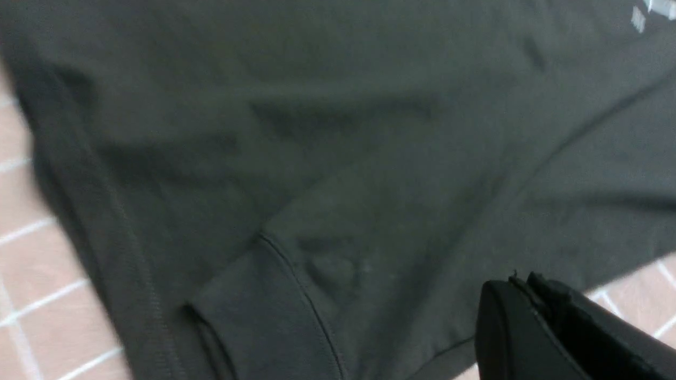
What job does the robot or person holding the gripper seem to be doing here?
Handling or folding a garment
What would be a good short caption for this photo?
Dark garment on a tiled surface
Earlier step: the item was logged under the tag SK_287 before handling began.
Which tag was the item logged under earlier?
SK_287
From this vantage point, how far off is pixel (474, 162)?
0.320 metres.
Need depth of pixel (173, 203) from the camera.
About 0.276 metres from the camera.
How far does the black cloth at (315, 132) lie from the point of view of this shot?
I'd estimate 0.307 metres.
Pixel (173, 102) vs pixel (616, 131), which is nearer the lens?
Pixel (173, 102) is nearer.
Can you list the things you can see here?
Dark cloth, tiled surface, black gripper tip
